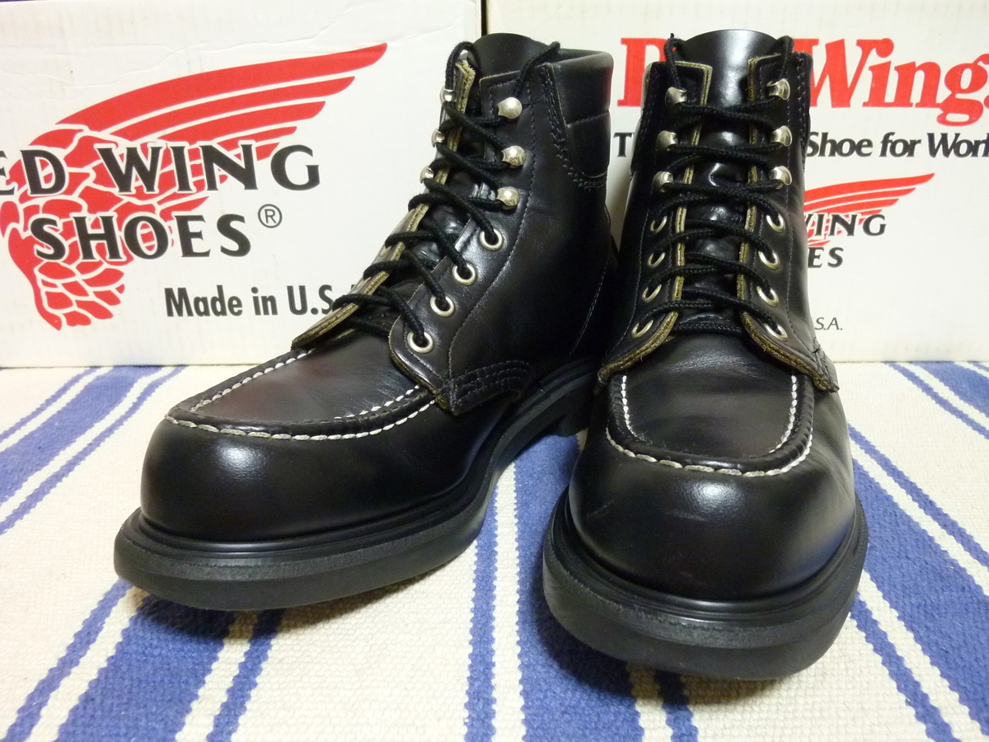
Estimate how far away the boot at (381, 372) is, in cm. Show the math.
Opposite edges: (609, 54), (175, 600)
Real span ≈ 31.2 cm
Apparent span = √((609 - 175)² + (600 - 54)²) = 697 px
Focal length ≈ 710 px
Distance = focal length × real span / apparent span = 710 × 31.2 / 697 = 31.8 cm
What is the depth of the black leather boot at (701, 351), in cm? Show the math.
Opposite edges: (787, 36), (648, 665)
Real span ≈ 28.0 cm
Apparent span = √((787 - 648)² + (665 - 36)²) = 644 px
Distance = focal length × real span / apparent span = 710 × 28.0 / 644 = 30.9 cm
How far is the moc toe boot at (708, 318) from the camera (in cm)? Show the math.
Opposite edges: (808, 56), (671, 672)
Real span ≈ 27.5 cm
Apparent span = √((808 - 671)² + (672 - 56)²) = 631 px
Distance = focal length × real span / apparent span = 710 × 27.5 / 631 = 30.9 cm
